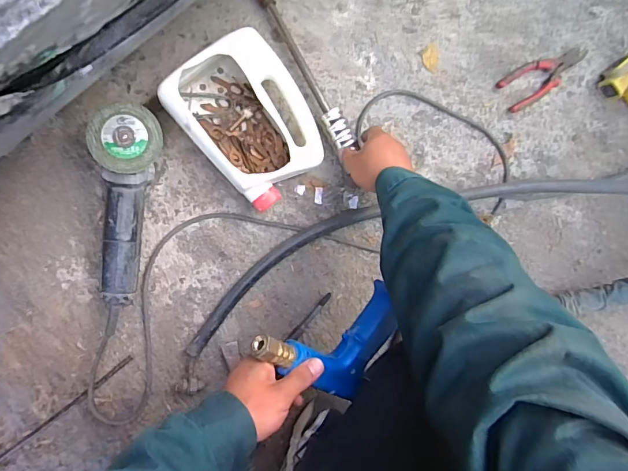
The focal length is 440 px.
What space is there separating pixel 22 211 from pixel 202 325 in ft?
1.07

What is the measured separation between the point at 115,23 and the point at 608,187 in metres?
0.72

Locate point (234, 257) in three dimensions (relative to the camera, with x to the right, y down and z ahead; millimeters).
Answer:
(-129, 35, 695)

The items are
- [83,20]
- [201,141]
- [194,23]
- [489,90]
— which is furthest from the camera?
[489,90]

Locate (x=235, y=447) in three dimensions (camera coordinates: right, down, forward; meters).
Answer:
(-0.072, 0.194, 0.396)

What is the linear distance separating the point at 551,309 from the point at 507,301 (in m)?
0.04

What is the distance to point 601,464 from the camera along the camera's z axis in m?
0.26

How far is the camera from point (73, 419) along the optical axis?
65.8 cm

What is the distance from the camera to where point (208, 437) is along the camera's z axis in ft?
1.25

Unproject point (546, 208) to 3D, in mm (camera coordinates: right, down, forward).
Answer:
(409, -49, 784)

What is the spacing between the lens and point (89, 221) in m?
0.67

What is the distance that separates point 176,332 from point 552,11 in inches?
33.52

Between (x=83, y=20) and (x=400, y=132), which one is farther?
(x=400, y=132)

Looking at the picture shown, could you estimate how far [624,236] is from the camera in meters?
0.82

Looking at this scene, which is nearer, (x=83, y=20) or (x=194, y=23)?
(x=83, y=20)

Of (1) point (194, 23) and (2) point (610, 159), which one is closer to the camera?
(1) point (194, 23)

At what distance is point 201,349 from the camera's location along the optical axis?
667 millimetres

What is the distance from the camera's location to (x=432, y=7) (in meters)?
0.75

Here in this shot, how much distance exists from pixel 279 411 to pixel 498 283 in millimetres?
235

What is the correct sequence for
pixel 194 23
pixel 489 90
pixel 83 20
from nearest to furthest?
pixel 83 20, pixel 194 23, pixel 489 90

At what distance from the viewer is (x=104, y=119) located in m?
0.58

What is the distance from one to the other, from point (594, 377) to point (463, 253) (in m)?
0.14

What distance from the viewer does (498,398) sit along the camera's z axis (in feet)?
0.94
